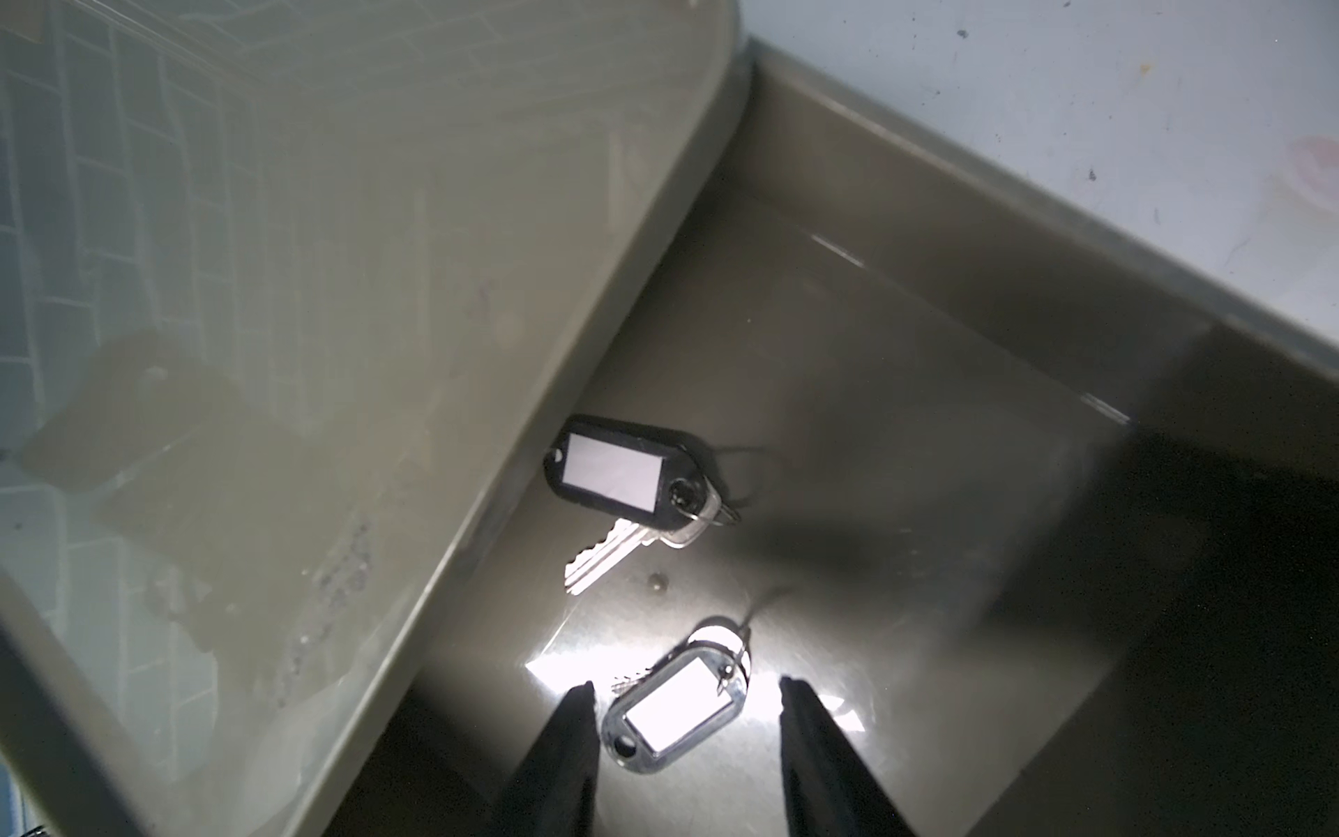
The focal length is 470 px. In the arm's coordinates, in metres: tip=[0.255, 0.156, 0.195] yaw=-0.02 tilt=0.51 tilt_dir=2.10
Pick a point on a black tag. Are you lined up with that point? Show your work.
Black tag: at (626, 478)
Going straight down, the gripper lands at: (719, 620)
Gap right in the picture: about -0.024 m
Gap up in the picture: about 0.038 m
Picture right, in the arm's axes = (cos(yaw), sin(yaw)) = (cos(-0.02), sin(-0.02)) = (1.000, -0.020)
Picture up, in the arm's axes = (-sin(yaw), cos(yaw)) = (0.020, 1.000)
Move = gap right * picture right + gap up * picture up = -0.024 * (1.000, -0.020) + 0.038 * (0.020, 1.000) = (-0.023, 0.038) m
New position = tip + move = (0.255, 0.156) + (-0.023, 0.038) = (0.232, 0.194) m
Length of the move = sqrt((-0.023)^2 + 0.038^2) = 0.044 m
Lined up (within 0.02 m)? 0.044 >= 0.02, so no
